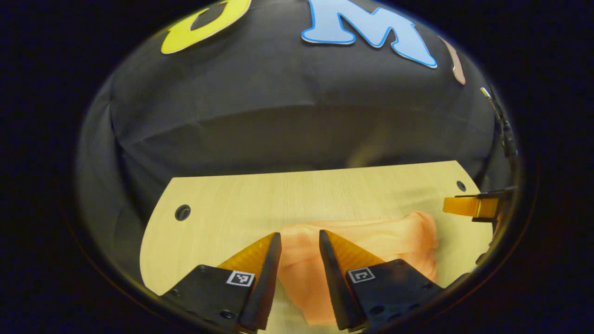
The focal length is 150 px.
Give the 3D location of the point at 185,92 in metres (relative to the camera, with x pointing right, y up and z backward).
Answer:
(-0.277, 0.222, -0.234)

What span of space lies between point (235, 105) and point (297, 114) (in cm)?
14.6

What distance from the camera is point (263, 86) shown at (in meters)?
0.26

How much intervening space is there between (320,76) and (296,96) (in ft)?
0.24

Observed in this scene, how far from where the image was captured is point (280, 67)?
23.6 centimetres

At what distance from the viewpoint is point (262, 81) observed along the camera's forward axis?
0.26 metres

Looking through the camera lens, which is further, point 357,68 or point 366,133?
point 366,133

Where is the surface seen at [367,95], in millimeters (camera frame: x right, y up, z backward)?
(160, 199, -273)

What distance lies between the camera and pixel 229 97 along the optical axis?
26.9 centimetres

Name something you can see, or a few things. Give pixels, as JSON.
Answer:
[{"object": "pale wooden table", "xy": [222, 194]}, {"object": "shirt", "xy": [371, 232]}]

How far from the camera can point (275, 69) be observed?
0.787 ft

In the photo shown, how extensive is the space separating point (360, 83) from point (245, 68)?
0.838 feet

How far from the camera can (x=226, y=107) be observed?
0.28 m

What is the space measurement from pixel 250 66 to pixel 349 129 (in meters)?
0.29

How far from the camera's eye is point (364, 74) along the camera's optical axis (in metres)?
0.24

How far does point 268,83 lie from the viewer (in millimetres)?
261
